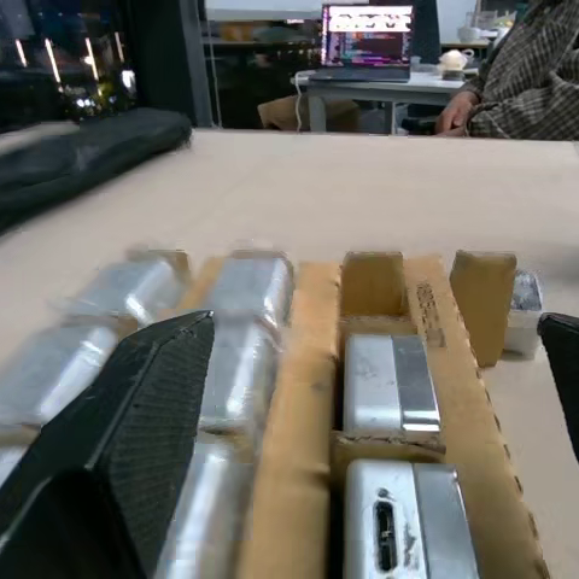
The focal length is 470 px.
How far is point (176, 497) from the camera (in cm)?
8.3
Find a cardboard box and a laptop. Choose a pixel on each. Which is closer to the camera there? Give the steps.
Cardboard box: at (380, 292), depth ≈ 19.1 cm
Laptop: at (367, 39), depth ≈ 146.8 cm
Comparison: 19.1 < 146.8
Closer: cardboard box
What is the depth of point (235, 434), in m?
0.109
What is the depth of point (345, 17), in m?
1.465
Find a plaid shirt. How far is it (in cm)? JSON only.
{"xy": [578, 72], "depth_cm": 69.7}
